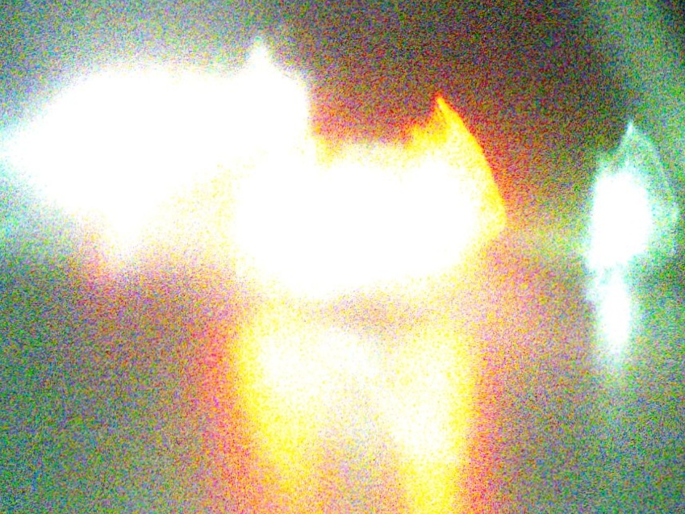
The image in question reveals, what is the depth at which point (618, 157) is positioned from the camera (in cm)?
3642

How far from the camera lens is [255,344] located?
21.5 m

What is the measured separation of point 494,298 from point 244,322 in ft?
6.41

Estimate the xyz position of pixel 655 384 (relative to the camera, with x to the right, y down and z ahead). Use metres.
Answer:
(4.07, 1.65, 36.26)

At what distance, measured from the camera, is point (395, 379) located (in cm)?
2163

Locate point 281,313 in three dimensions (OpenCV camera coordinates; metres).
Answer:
(-0.48, 0.44, 21.53)

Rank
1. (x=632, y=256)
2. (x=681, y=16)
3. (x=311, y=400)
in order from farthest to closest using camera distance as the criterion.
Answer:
(x=681, y=16) > (x=632, y=256) > (x=311, y=400)

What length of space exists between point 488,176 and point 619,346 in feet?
49.1

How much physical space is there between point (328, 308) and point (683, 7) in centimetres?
2636

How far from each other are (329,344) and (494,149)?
77.9 inches

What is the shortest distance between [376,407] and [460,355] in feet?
2.54

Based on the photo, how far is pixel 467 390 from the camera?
21.8 metres

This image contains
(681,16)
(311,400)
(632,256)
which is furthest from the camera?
(681,16)

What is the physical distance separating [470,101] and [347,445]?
9.31 ft

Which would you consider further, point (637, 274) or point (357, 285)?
point (637, 274)

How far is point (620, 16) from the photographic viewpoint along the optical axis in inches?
1841

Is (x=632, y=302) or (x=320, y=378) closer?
(x=320, y=378)

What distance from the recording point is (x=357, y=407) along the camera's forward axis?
21.6 meters

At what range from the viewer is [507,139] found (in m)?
21.7

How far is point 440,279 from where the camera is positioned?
21607 millimetres

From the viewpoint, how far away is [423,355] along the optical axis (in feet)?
70.7

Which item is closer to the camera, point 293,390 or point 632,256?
point 293,390

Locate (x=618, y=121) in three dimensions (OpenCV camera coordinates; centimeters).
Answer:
(360, -176, 3624)
